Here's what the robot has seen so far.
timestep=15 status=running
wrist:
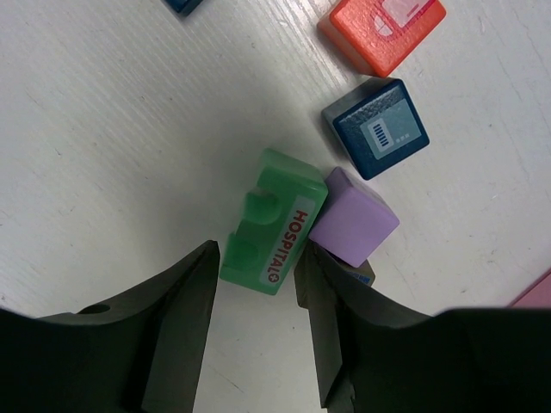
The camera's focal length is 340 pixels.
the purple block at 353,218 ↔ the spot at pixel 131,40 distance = 0.121 metres
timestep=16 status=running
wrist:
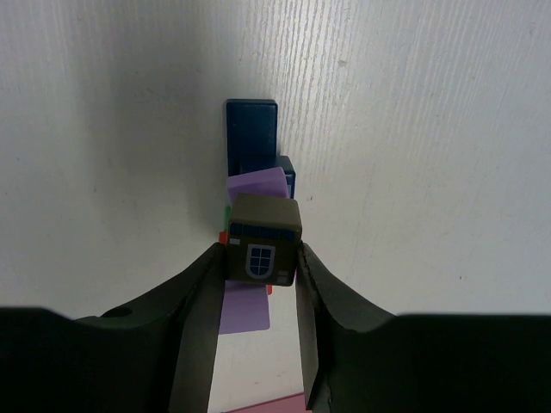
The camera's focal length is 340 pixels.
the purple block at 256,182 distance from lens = 0.167 metres
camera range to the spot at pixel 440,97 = 0.215 metres
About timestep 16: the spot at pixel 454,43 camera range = 0.201 metres
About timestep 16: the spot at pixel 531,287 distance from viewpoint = 0.304 metres
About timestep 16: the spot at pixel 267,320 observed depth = 0.168 metres
